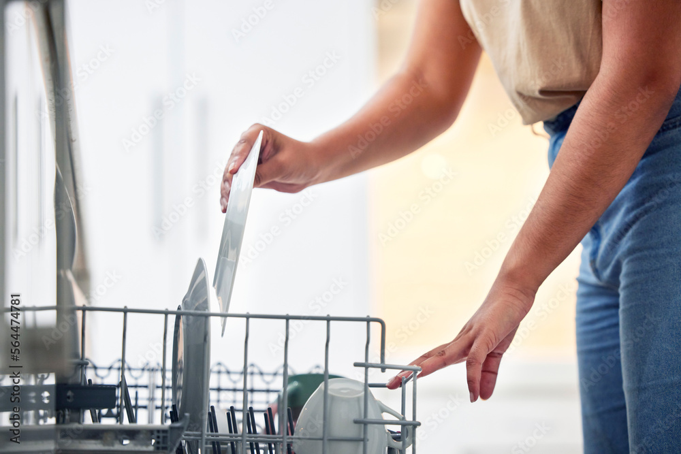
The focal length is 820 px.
Q: How long is the white plate at [233, 229] in actual size?
A: ~250 millimeters
Q: depth from camera for the white plate at [233, 229]
A: ~986 millimeters
